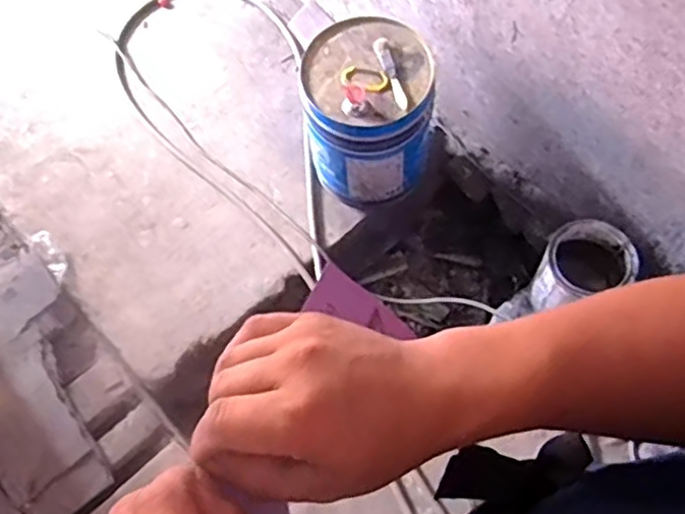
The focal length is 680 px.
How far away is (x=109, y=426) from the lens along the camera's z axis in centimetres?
144.6

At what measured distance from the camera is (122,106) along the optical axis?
176.1 centimetres

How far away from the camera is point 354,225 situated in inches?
63.40

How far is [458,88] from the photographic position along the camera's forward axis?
5.100ft

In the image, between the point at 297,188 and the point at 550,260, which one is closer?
the point at 550,260

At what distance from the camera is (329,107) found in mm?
1310

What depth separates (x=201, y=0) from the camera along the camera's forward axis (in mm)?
1899

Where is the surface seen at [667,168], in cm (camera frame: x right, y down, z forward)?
(57.8, -15.8, 121.2)

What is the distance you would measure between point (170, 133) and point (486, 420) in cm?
153.2

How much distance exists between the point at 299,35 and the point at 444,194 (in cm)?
58.0

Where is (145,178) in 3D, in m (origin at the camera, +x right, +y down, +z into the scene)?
(-0.484, -0.192, 1.667)

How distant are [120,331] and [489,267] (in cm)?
92.4

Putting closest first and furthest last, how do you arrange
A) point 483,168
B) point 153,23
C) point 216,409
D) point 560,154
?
point 216,409 < point 560,154 < point 483,168 < point 153,23

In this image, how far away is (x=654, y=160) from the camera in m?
1.221

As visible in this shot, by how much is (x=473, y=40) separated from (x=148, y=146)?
2.729 ft

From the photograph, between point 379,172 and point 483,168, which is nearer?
point 379,172

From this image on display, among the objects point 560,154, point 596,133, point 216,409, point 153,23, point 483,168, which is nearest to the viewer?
point 216,409

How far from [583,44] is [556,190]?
0.446 m

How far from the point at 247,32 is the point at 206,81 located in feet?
0.604

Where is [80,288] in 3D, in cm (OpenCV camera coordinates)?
(-59.5, 7.2, 154.6)

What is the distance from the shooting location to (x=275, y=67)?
177.5 cm

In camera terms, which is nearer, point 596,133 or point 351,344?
point 351,344

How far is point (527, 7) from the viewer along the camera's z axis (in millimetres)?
1203
